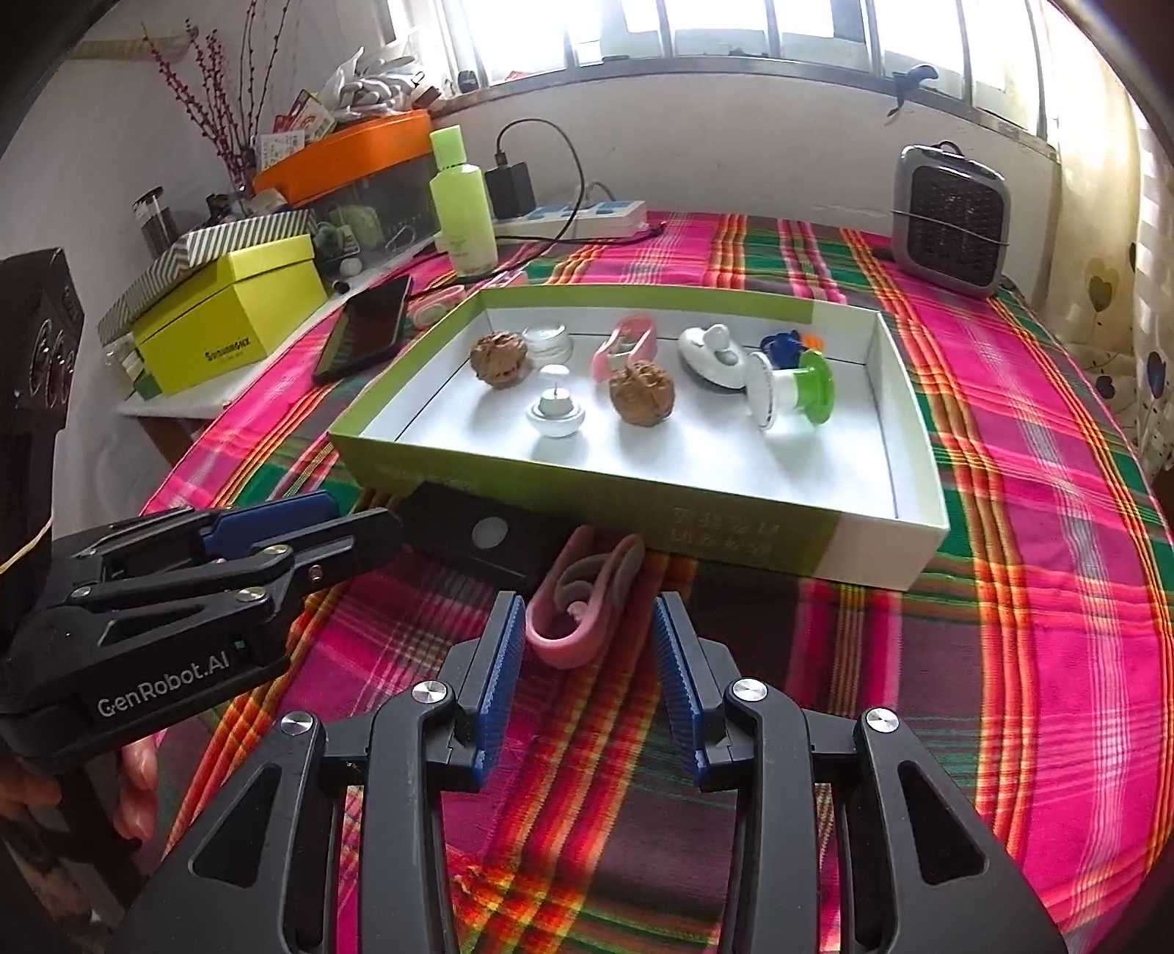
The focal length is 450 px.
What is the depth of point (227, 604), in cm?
6.9
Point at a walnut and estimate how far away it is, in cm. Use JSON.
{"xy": [642, 389], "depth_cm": 18.6}
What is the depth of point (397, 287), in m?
0.375
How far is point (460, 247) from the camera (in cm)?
37.3
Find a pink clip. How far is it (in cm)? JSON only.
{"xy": [580, 597], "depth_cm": 13.5}
